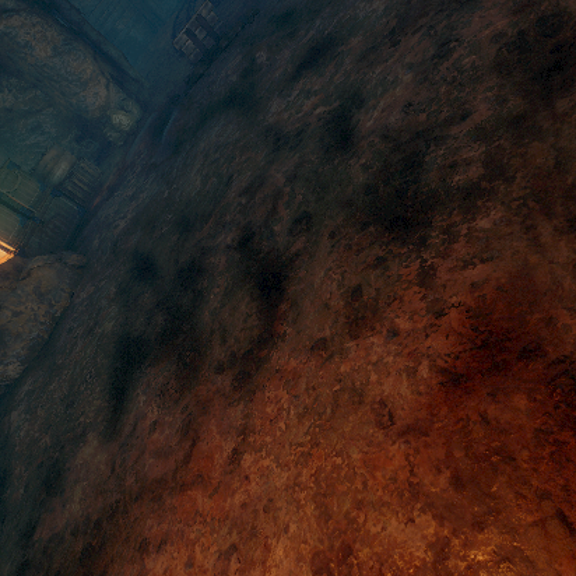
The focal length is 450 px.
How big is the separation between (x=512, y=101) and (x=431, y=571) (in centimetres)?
324

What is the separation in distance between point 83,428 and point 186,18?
1489cm

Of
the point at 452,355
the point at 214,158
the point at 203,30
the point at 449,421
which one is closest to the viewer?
the point at 449,421

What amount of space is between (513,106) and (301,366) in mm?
2490

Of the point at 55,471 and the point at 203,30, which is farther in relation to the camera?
the point at 203,30

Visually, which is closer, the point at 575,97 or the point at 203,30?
the point at 575,97

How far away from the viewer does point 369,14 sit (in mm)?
6133

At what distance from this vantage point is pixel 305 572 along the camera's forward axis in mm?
2388

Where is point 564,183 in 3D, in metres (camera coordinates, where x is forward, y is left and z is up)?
(2.67, -1.66, 0.61)

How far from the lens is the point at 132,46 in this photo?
20654 millimetres

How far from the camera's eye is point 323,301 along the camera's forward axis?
363cm

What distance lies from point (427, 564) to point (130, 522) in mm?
2777

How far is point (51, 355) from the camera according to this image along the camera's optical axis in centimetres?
749

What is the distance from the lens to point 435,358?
2.58m

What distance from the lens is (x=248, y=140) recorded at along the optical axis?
263 inches

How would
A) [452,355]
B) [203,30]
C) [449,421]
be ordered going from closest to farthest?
[449,421], [452,355], [203,30]

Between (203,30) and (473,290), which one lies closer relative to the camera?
(473,290)

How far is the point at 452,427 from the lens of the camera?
2.30 m

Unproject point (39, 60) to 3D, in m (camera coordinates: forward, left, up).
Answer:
(11.58, 5.79, 5.24)

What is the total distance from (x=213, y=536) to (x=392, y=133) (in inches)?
147

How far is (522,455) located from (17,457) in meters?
6.34

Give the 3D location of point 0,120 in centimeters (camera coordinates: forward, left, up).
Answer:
(1237, 725, 413)

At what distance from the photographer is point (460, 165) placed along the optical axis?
342 centimetres
